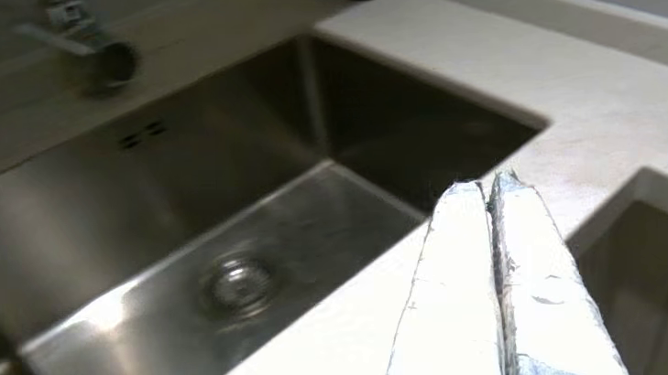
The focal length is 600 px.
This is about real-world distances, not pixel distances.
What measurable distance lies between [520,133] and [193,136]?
0.398 m

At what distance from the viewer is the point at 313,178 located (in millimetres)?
900

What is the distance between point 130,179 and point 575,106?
1.651 ft

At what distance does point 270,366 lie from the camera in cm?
37.8

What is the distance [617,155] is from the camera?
49.2 centimetres

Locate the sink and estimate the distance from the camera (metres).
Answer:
(148, 197), 0.759 metres

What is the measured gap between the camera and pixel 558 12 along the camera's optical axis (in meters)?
0.678

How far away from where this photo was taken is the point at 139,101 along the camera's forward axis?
2.340 feet

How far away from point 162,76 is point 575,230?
1.692 feet

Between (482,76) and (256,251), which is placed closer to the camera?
(482,76)

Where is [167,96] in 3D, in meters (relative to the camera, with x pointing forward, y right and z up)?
(0.728, -0.184, 0.102)

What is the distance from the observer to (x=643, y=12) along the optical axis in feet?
1.997

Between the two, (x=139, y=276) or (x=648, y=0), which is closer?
(x=648, y=0)

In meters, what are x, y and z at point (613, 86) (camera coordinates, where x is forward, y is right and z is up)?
(0.576, 0.284, 0.104)

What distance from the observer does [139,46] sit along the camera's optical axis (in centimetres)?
77.1

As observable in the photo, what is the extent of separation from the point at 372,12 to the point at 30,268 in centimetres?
50.0

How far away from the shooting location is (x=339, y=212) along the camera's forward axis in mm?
833
